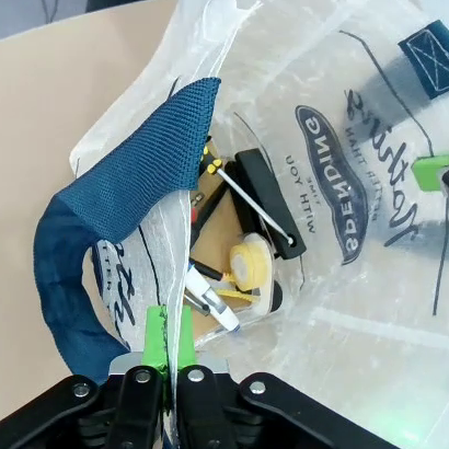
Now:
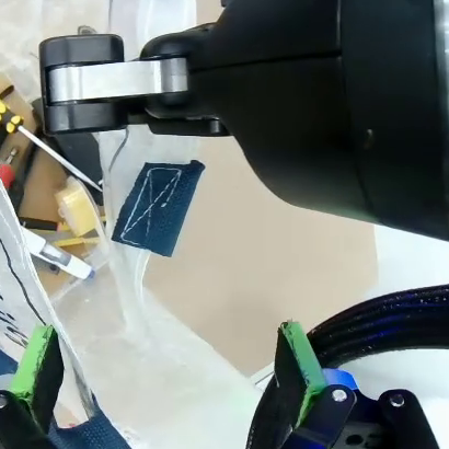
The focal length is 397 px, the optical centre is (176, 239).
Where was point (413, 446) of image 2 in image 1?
on the gripper
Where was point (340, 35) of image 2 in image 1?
moved
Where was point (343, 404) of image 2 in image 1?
on the gripper
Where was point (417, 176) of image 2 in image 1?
on the gripper
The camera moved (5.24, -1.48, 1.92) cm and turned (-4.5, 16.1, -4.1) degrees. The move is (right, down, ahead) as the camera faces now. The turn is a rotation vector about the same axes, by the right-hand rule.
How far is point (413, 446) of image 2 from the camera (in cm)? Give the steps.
Same point in image 1: it moves with the camera, so can't triangulate
Estimated depth ≈ 7.6 cm
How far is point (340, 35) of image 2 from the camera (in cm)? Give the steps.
Same point in image 1: it moved, so can't triangulate
Estimated depth ≈ 6.1 cm
